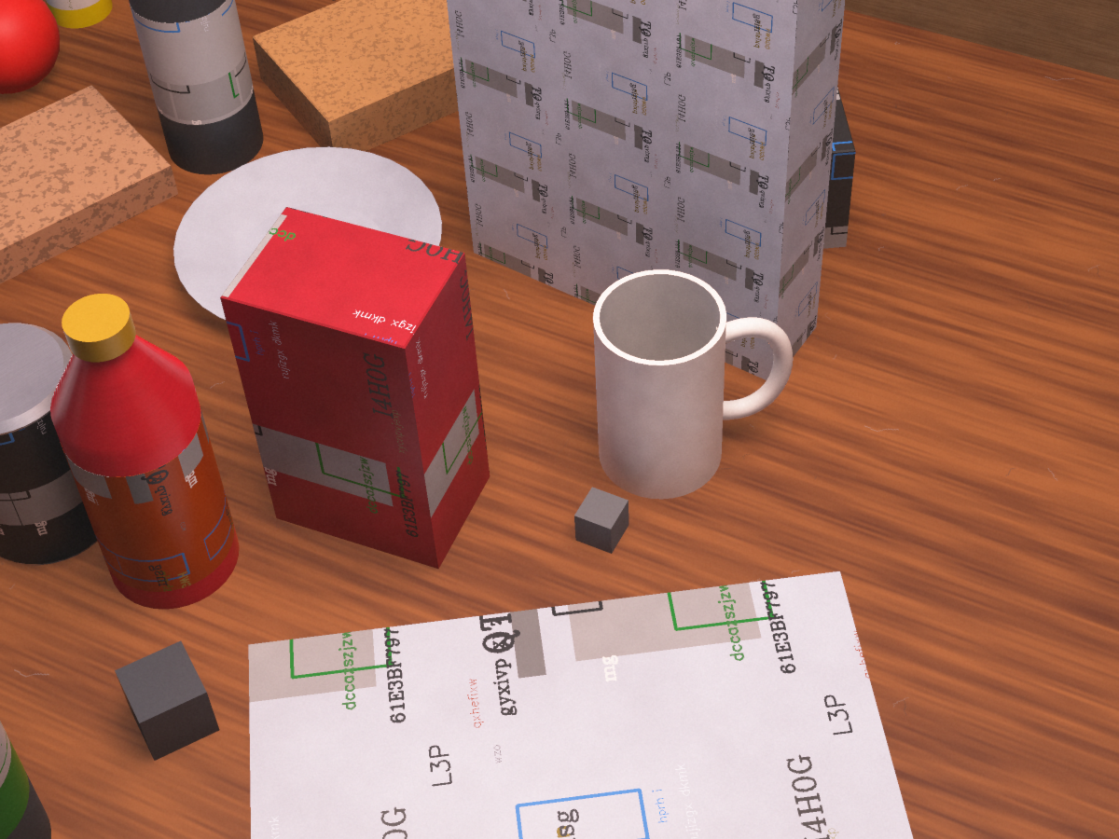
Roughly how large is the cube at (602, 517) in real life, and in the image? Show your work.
Real span ≈ 2.8 cm
Opposite edges: (592, 545), (611, 494)
Apparent span = √((611 − 592)² + (545 − 494)²) = 54 px
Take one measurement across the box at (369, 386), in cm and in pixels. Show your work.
Real span ≈ 11.2 cm
Opposite edges: (246, 400), (477, 374)
Apparent span = √((477 − 246)² + (400 − 374)²) = 232 px
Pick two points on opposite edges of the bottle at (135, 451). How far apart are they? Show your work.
Real span ≈ 6.5 cm
Opposite edges: (73, 474), (205, 426)
Apparent span = √((205 − 73)² + (474 − 426)²) = 140 px
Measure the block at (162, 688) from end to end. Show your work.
Real span ≈ 4.6 cm
Opposite edges: (147, 656), (188, 744)
Apparent span = √((188 − 147)² + (744 − 656)²) = 97 px
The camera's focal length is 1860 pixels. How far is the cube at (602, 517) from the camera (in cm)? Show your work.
Depth = focal length × real span / apparent span = 1860 × 2.8 / 54 = 96.4 cm
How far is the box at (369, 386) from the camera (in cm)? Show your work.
Depth = focal length × real span / apparent span = 1860 × 11.2 / 232 = 89.8 cm
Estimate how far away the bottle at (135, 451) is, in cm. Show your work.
Depth = focal length × real span / apparent span = 1860 × 6.5 / 140 = 86.4 cm
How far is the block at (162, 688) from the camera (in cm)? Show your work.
Depth = focal length × real span / apparent span = 1860 × 4.6 / 97 = 88.2 cm
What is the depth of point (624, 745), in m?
0.88
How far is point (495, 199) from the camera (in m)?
1.05
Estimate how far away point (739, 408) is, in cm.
97.3
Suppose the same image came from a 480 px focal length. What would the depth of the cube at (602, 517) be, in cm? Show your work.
Depth = focal length × real span / apparent span = 480 × 2.8 / 54 = 24.9 cm
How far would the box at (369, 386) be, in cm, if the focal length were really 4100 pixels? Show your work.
Depth = focal length × real span / apparent span = 4100 × 11.2 / 232 = 197.9 cm
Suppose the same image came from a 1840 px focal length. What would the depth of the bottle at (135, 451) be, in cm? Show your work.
Depth = focal length × real span / apparent span = 1840 × 6.5 / 140 = 85.4 cm
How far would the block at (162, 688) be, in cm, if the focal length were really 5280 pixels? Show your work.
Depth = focal length × real span / apparent span = 5280 × 4.6 / 97 = 250.4 cm
